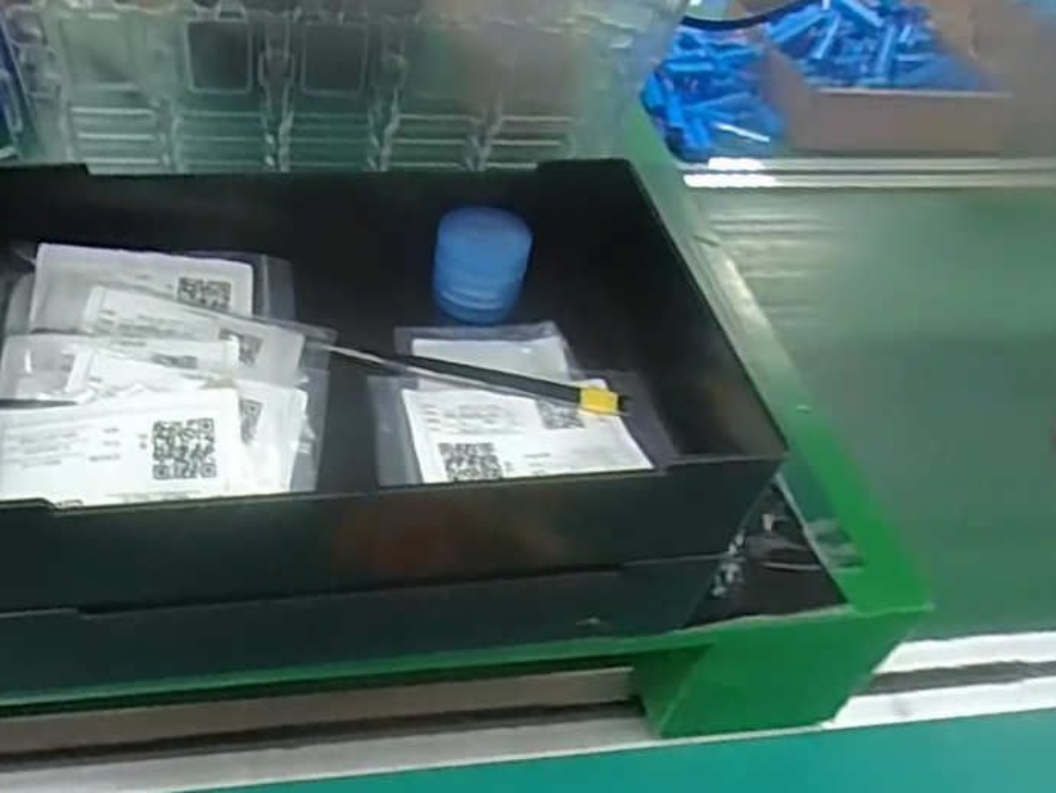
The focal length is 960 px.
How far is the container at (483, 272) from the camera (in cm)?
38.7
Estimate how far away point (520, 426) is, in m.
0.357
